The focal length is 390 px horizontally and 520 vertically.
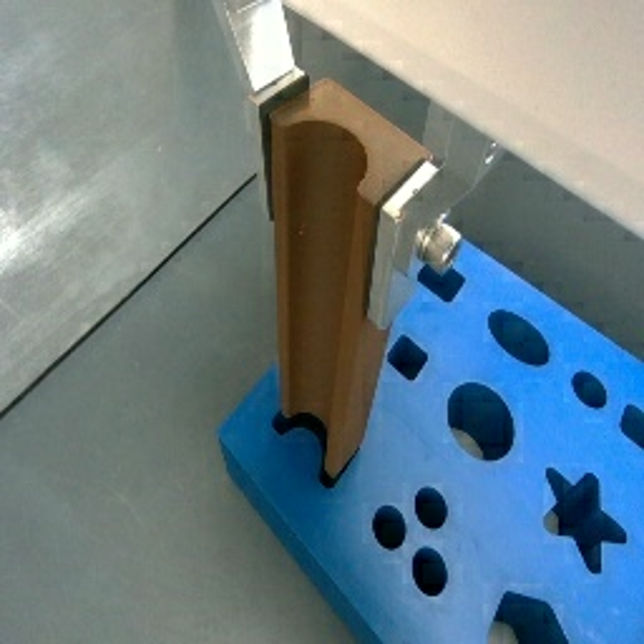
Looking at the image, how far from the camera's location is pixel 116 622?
0.239 meters

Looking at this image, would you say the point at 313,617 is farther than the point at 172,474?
No

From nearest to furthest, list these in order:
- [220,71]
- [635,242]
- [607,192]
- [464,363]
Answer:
[607,192] → [464,363] → [635,242] → [220,71]

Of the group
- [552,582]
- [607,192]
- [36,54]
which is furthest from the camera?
[36,54]

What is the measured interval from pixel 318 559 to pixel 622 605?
0.524 ft

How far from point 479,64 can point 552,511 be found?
0.274 metres

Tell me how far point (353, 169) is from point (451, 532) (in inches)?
6.62

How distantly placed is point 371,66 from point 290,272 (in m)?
0.279

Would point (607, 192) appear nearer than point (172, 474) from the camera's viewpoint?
Yes

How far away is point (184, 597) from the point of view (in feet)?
0.806

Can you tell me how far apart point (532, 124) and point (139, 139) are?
0.385 metres

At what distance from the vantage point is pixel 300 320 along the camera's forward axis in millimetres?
184

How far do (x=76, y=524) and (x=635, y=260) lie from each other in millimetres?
446

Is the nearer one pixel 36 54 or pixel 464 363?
pixel 464 363

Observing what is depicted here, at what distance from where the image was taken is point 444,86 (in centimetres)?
7.6

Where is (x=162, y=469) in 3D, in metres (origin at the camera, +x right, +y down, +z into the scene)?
(-0.111, 0.081, 0.285)

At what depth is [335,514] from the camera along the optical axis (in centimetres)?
22.3

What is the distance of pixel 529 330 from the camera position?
29.5cm

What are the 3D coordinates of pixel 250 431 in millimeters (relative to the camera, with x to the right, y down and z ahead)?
(-41, 52, 247)

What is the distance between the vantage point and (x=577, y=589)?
20.6 centimetres

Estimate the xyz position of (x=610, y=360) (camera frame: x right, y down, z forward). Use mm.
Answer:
(210, 21, 277)

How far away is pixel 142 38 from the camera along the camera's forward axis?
38.4 cm

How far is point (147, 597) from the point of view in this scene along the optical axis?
9.66 inches
